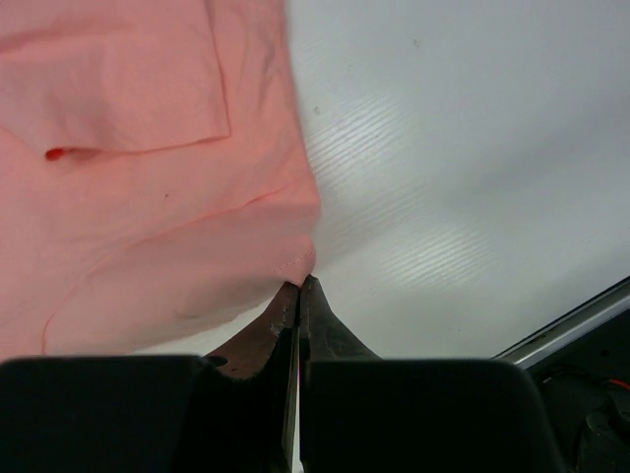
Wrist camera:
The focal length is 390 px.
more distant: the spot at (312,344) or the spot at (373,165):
The spot at (373,165)
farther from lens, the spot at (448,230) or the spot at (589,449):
The spot at (448,230)
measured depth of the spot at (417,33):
29.1 centimeters
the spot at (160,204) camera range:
29.0 centimeters
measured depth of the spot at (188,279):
29.4 centimeters
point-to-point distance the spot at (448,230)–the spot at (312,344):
24.0 centimeters
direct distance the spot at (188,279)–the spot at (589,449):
26.9 centimeters
